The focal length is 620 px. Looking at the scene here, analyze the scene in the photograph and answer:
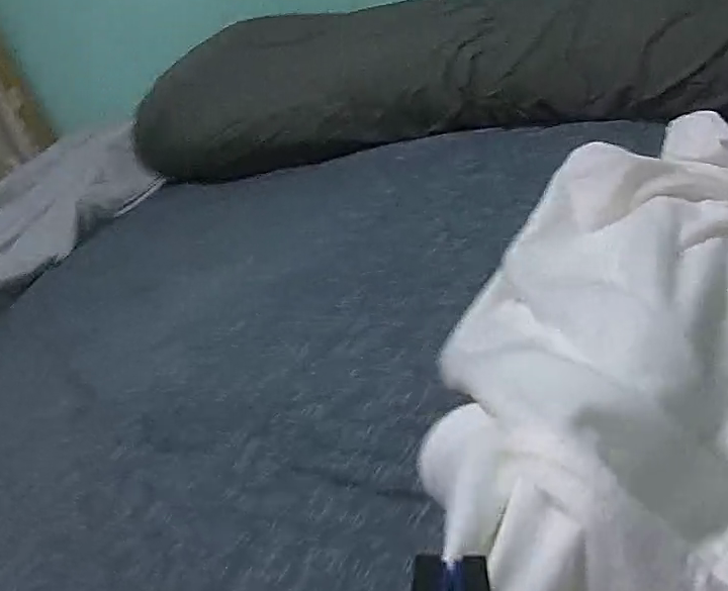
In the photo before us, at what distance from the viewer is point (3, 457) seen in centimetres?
58.7

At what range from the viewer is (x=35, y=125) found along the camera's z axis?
1876 mm

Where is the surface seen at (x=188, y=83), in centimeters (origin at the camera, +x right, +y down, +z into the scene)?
(-33.2, -40.6, 110.1)

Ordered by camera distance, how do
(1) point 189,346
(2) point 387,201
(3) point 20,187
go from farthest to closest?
1. (3) point 20,187
2. (2) point 387,201
3. (1) point 189,346

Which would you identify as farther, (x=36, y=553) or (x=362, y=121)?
(x=362, y=121)

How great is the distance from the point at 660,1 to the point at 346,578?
80.4cm

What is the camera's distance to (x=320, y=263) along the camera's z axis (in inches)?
26.99

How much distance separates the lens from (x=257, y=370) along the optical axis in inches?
21.51

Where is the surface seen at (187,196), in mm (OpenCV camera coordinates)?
(-335, -195, 1152)

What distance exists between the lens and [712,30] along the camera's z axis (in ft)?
2.148

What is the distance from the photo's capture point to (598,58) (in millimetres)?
733

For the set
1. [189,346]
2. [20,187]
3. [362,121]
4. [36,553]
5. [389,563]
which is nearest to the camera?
[389,563]

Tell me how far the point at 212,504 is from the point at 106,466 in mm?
150

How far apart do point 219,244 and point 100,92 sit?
3.738 ft

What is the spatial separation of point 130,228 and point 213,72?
323 millimetres

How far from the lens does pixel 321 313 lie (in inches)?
23.19

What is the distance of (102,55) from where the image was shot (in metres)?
1.585

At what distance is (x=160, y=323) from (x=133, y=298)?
0.135m

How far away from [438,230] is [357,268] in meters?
0.092

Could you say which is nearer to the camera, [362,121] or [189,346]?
[189,346]

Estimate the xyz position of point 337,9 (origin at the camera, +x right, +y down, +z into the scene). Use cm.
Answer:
(-6.9, -59.3, 119.6)

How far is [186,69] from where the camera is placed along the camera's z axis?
1.116 meters

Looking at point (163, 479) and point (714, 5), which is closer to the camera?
point (163, 479)
